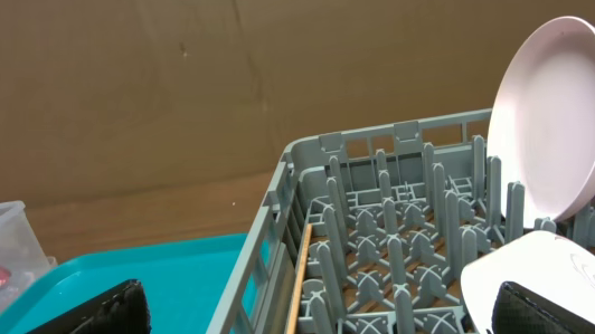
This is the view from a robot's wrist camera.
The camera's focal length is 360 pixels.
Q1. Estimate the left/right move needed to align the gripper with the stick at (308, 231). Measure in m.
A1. Left 0.014m

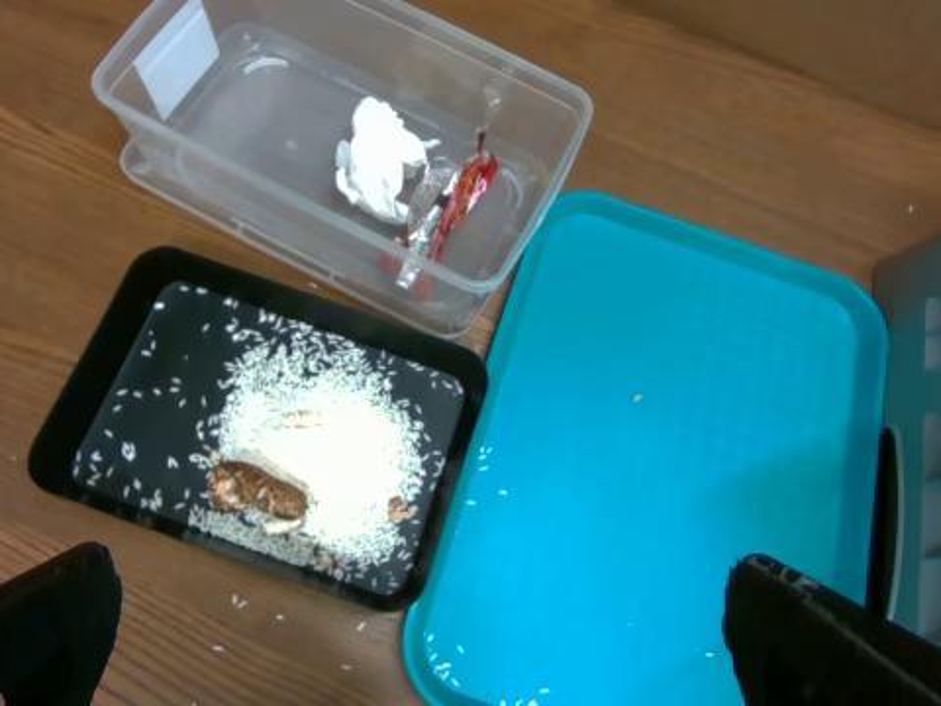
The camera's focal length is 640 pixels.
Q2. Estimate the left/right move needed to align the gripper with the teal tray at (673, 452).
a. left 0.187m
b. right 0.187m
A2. b. right 0.187m

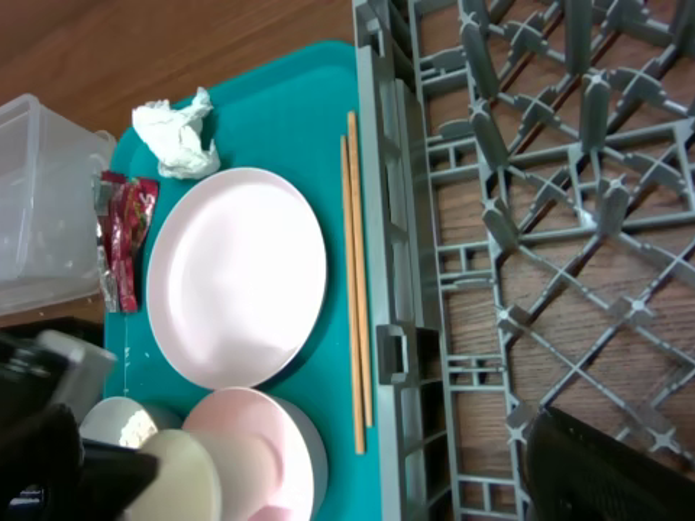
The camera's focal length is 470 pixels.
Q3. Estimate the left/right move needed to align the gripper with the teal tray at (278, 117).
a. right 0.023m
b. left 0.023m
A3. b. left 0.023m

